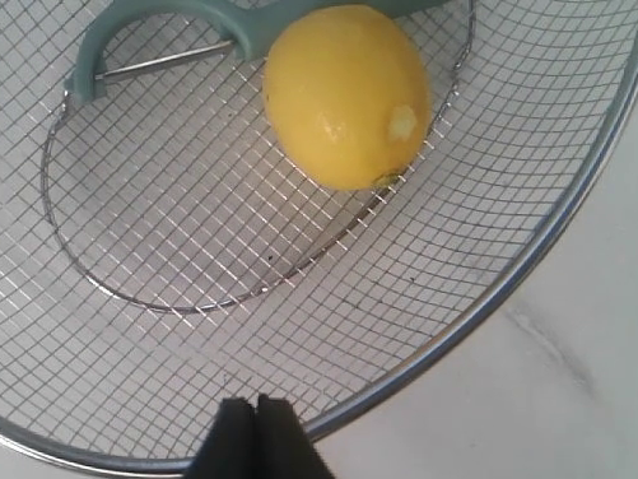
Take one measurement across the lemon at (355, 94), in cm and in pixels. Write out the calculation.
Actual size ≈ 5.4 cm
Edges: (277, 134), (420, 62)
Size in the image = √((420 - 277)² + (134 - 62)²) = 160 px
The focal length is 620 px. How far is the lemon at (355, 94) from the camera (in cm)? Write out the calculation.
Depth = focal length × actual size / size in the image = 620 × 5.4 / 160 = 20.9 cm
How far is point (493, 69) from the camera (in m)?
0.270
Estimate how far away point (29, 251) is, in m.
0.239
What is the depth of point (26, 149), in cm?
23.8
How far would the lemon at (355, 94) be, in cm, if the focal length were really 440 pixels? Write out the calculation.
Depth = focal length × actual size / size in the image = 440 × 5.4 / 160 = 14.8 cm
